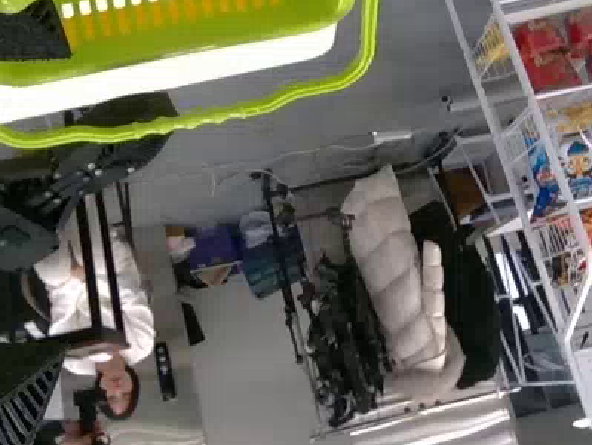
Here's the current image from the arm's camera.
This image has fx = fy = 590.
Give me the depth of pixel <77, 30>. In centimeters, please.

40.3 cm.

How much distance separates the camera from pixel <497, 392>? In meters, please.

3.615 m.

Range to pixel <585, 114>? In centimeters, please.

156.3 cm.

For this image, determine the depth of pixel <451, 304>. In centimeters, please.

340.4 cm.

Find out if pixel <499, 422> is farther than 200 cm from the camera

Yes.

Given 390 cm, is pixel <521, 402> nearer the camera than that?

No.

